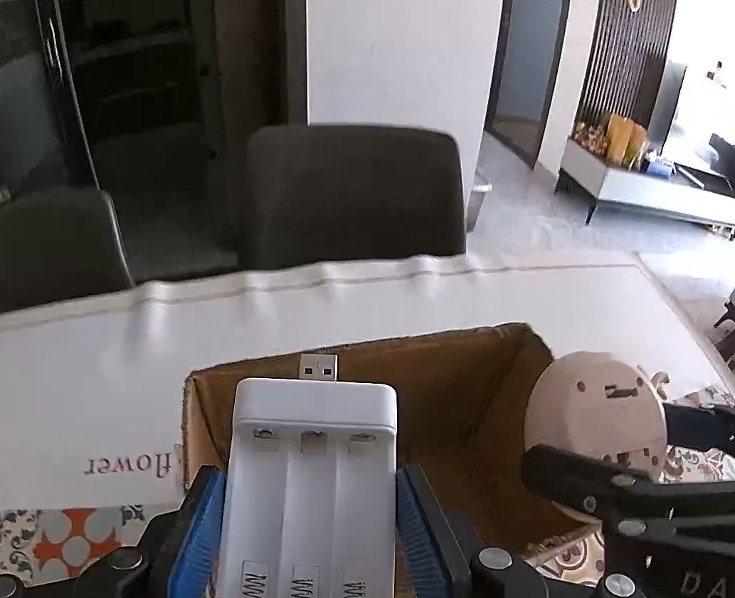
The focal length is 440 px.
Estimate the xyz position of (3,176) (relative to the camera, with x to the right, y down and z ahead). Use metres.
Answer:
(-1.248, -0.505, 1.111)

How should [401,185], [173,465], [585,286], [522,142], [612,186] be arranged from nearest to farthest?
[173,465] < [585,286] < [401,185] < [612,186] < [522,142]

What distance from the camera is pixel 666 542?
72mm

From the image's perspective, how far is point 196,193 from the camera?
7.063 ft

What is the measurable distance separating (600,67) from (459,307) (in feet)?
8.142

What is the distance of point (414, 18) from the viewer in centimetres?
110.4

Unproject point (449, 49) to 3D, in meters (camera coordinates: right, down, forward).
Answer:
(0.274, -0.782, 1.194)

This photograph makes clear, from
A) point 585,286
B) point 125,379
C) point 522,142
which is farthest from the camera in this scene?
point 522,142

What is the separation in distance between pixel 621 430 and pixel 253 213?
0.639 metres

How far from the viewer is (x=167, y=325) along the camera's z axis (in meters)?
0.474

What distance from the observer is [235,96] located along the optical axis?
1.343 meters

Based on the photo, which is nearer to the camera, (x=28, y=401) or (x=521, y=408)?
(x=521, y=408)

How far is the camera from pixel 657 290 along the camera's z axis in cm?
64.0

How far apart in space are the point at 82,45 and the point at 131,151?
3.213ft

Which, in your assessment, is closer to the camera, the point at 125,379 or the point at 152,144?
the point at 125,379

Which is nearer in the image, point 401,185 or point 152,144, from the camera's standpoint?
point 401,185

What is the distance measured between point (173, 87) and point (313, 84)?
2084 millimetres

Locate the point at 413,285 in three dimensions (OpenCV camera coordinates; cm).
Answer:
(5.9, -1.7, 56.1)

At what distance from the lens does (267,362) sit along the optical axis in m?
0.256

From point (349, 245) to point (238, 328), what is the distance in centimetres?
30.4

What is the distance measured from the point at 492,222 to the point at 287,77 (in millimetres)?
1391

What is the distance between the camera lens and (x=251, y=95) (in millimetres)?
1344

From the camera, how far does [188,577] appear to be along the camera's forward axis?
0.230 feet
